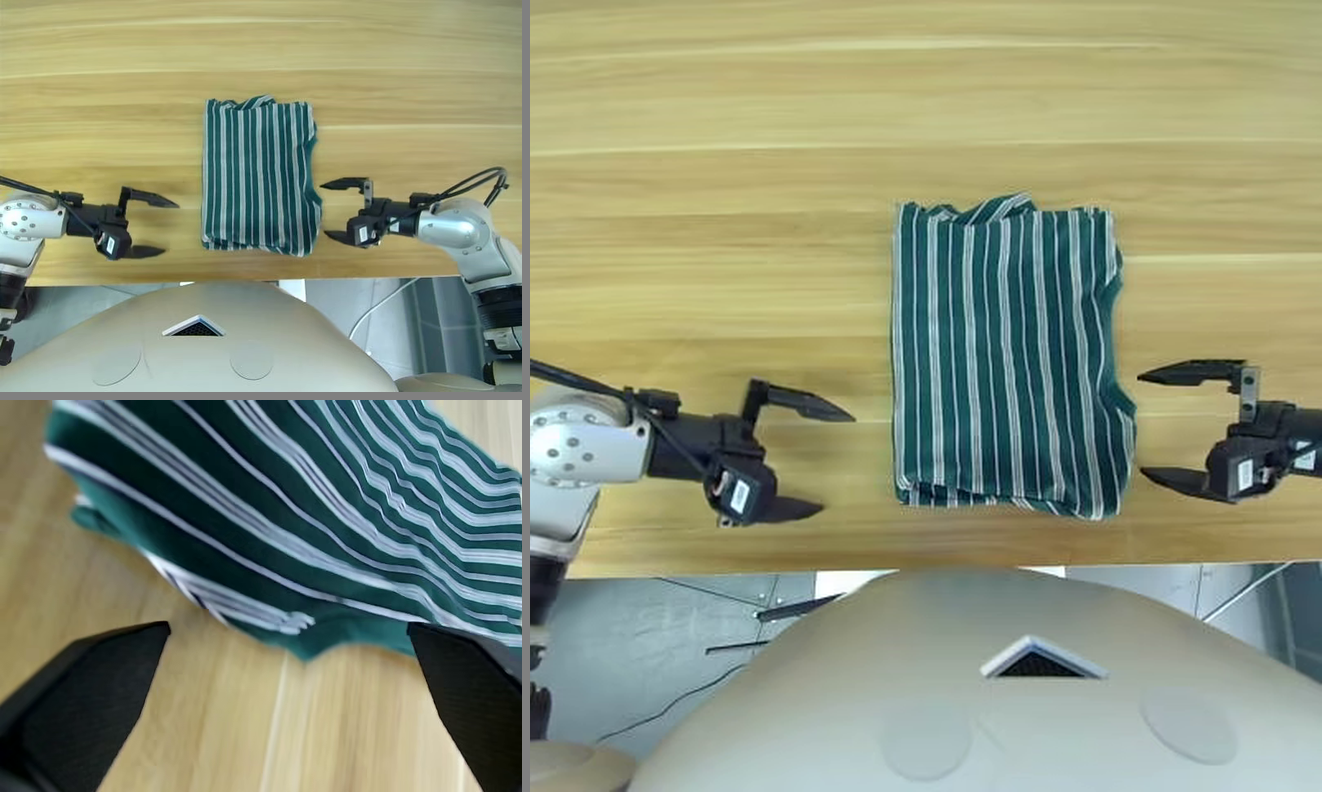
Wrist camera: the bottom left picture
Operator: If I'm looking through this camera, how far away is the stacked hem at [310, 522]? Use a full sentence.
Robot: Seen from the camera, the stacked hem at [310, 522] lies at a depth of 144 mm.
Operator: does the spot at pixel [275, 652] sit closer to the lens than the spot at pixel [89, 717] does
Robot: No
Operator: At what distance from the camera does the spot at pixel [151, 490] appear? Use a full sentence.
Robot: The depth of the spot at pixel [151, 490] is 106 mm.
Operator: Find the distance between the spot at pixel [380, 528] and the camera. Use a full sentence.
Robot: Seen from the camera, the spot at pixel [380, 528] lies at a depth of 172 mm.
Operator: The stacked hem at [310, 522] is how far from the spot at pixel [380, 528]? Use a full sentence.
Robot: As the crow flies, the spot at pixel [380, 528] to the stacked hem at [310, 522] is 61 mm.
Operator: Can you tell how far the spot at pixel [367, 770] is from the camera? Use a full sentence.
Robot: Looking through the camera, the spot at pixel [367, 770] is about 143 mm away.
Operator: In this image, which is closer: the spot at pixel [22, 575] or the spot at pixel [301, 661]? Use a full sentence.
Robot: Out of the spot at pixel [22, 575] and the spot at pixel [301, 661], closest to the camera is the spot at pixel [22, 575].
